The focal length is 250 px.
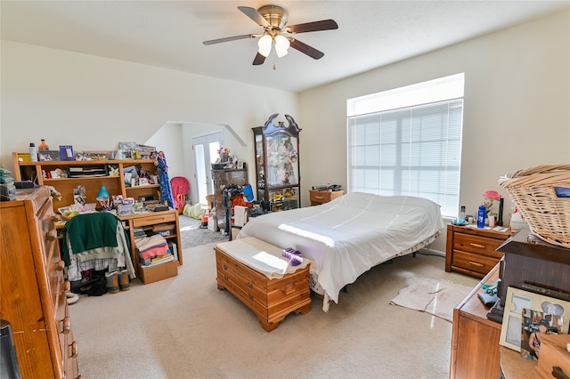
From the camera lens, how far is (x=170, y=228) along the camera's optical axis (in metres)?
3.49

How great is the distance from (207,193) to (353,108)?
425 centimetres

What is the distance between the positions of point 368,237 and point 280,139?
9.31ft

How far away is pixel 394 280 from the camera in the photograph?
9.48 feet

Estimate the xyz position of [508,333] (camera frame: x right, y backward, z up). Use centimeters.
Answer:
(75, -85, -49)

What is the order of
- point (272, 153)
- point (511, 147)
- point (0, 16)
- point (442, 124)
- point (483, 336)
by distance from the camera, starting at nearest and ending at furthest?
point (483, 336), point (0, 16), point (511, 147), point (442, 124), point (272, 153)

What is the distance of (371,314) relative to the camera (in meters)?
2.28

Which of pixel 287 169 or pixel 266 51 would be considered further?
pixel 287 169

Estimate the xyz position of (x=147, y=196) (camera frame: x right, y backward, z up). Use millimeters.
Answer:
(-2011, -3672, -98)

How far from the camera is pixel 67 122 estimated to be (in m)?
3.07

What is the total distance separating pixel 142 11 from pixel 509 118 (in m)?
3.99

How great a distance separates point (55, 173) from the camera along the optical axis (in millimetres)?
2920

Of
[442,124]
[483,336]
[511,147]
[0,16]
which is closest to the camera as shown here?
[483,336]

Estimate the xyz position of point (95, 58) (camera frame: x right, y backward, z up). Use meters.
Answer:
(-2.39, -3.17, 1.66)

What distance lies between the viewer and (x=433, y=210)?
328 centimetres

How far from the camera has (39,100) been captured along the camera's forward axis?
114 inches

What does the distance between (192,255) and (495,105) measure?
4.50 m

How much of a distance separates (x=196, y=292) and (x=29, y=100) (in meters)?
2.87

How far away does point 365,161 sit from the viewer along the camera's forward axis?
4.38 meters

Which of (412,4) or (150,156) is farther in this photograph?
(150,156)

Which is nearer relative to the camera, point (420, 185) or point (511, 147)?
point (511, 147)

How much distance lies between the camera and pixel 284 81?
441 centimetres

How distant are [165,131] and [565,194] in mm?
7512
